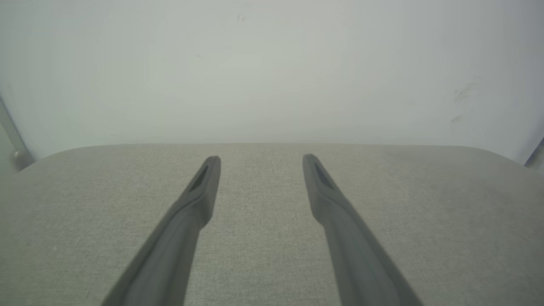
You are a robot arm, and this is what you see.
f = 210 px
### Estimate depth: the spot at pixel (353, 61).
23.2 inches

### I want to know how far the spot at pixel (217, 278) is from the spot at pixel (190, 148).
11.5 inches

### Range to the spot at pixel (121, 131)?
24.4 inches

